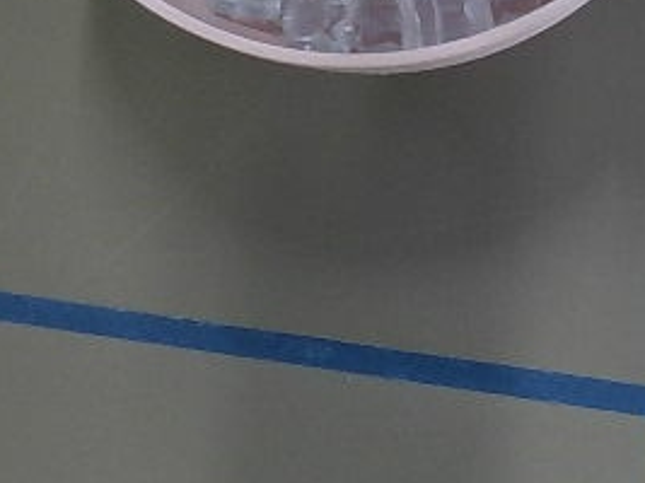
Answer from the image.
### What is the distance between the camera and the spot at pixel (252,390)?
approx. 38.1 cm

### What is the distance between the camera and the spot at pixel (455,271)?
approx. 36.9 cm

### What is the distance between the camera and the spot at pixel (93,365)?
approx. 39.3 cm

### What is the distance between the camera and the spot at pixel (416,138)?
approx. 37.6 cm

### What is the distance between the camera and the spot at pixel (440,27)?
approx. 31.8 cm

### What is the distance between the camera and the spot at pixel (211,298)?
approx. 38.6 cm

